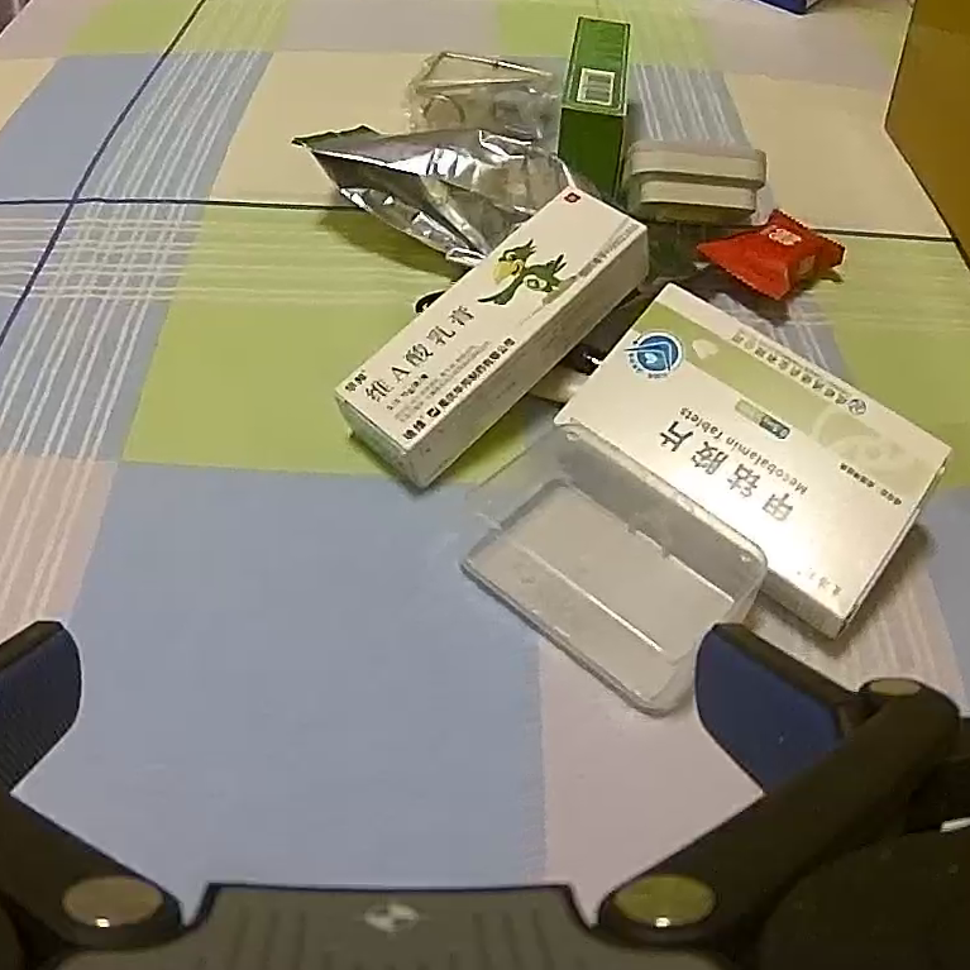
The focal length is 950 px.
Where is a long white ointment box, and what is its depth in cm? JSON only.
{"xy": [490, 339], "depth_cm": 31.8}
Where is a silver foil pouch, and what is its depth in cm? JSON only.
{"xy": [439, 185], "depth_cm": 39.6}
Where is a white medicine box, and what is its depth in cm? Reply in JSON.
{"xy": [758, 452], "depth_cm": 28.6}
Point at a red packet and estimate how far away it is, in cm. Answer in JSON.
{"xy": [768, 257], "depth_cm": 38.8}
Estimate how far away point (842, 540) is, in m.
0.27
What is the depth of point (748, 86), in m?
0.55
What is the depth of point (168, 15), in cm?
60.9
